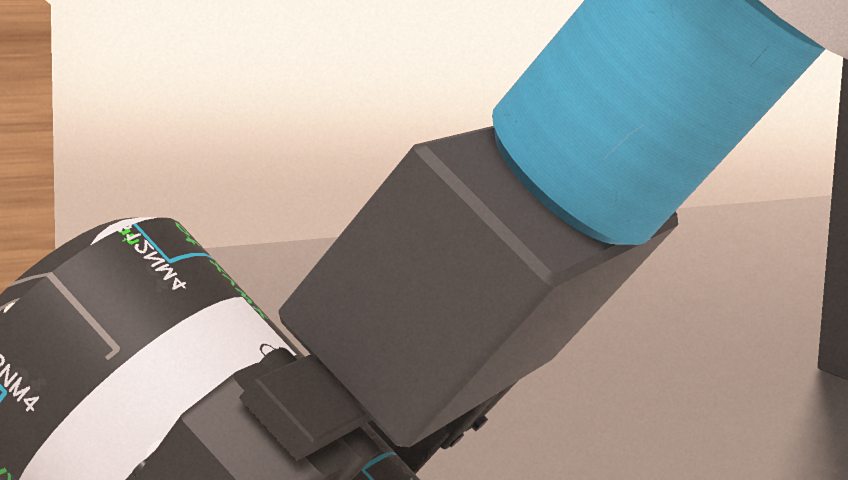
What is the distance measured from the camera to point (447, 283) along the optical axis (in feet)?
0.997

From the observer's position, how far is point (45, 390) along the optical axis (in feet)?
1.164

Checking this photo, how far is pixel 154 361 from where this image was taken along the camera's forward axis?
1.166 feet

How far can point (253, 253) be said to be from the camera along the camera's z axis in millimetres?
4564

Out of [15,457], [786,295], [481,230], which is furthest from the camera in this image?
[786,295]

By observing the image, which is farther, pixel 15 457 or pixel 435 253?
pixel 15 457

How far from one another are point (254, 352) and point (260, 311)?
0.85 inches

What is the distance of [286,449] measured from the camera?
30.2cm

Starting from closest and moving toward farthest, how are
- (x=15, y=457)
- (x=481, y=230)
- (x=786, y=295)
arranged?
(x=481, y=230), (x=15, y=457), (x=786, y=295)

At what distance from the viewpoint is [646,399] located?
336.8 centimetres

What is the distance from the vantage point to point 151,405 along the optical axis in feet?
1.154

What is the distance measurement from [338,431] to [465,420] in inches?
3.49

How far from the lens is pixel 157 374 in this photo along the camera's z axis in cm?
35.4

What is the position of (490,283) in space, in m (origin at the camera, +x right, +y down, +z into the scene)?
(0.012, 0.008, 0.300)

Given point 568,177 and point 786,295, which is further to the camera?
point 786,295

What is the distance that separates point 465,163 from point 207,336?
85mm

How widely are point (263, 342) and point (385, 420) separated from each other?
66 mm

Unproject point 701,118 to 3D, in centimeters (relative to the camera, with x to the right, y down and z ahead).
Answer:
(5.1, -2.2, 30.5)

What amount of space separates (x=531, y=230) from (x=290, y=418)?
56 millimetres

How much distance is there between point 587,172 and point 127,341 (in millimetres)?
110

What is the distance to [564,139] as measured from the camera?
0.311 m

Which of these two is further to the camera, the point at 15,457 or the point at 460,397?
the point at 15,457

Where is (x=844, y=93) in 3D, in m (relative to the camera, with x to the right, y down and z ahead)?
(0.883, -0.308, 3.477)
